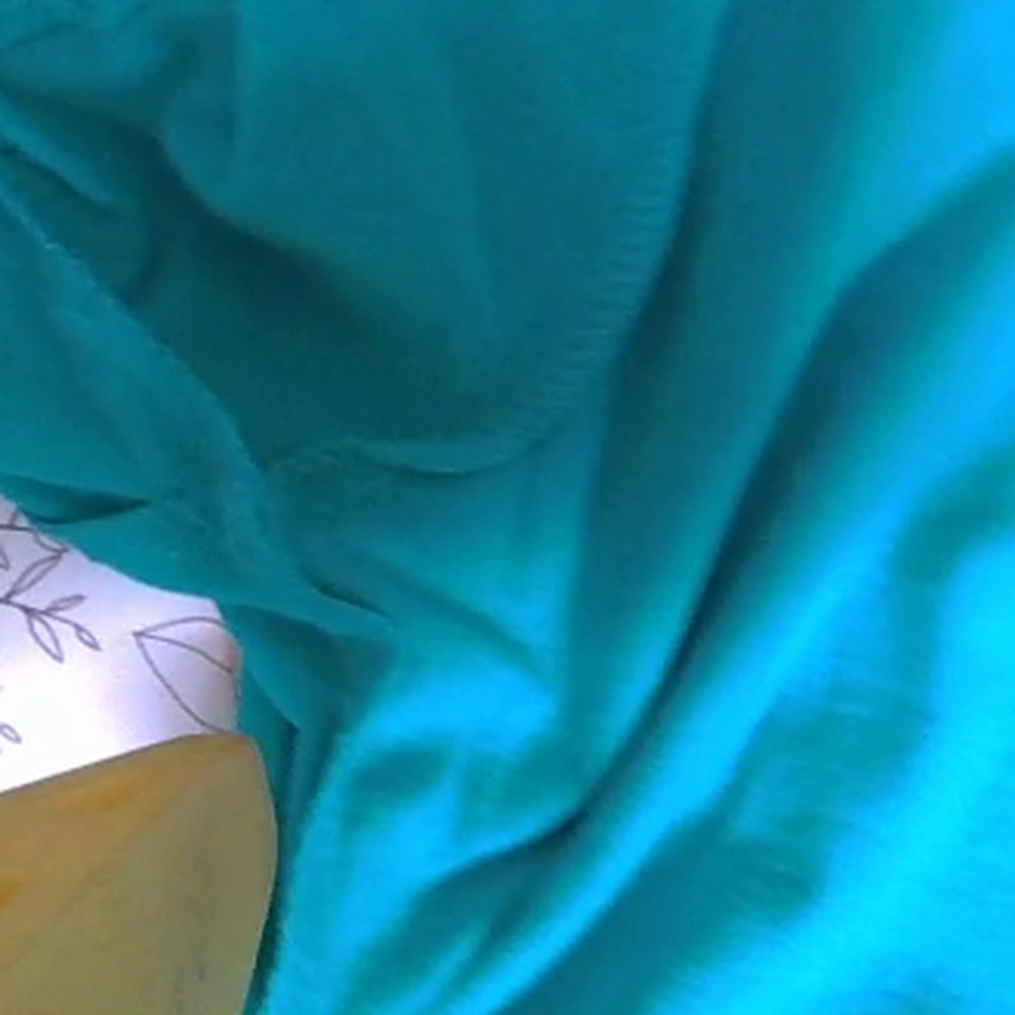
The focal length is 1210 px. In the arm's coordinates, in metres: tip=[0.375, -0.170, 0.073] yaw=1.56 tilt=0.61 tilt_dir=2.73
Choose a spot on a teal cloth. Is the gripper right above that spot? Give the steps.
Teal cloth: at (809, 214)
Where the gripper would land: (580, 674)
Gap right in the picture: about 0.029 m
Gap up in the picture: about 0.056 m
Picture right, in the arm's axes = (cos(yaw), sin(yaw)) = (cos(1.56), sin(1.56)) = (0.011, 1.000)
Picture up, in the arm's axes = (-sin(yaw), cos(yaw)) = (-1.000, 0.011)
Move = gap right * picture right + gap up * picture up = 0.029 * (0.011, 1.000) + 0.056 * (-1.000, 0.011) = (-0.056, 0.030) m
Target = tip + move = (0.375, -0.170) + (-0.056, 0.030) = (0.319, -0.140) m
Length of the move = sqrt((-0.056)^2 + 0.030^2) = 0.064 m
Lined up (within 0.02 m)? 0.064 >= 0.02, so no
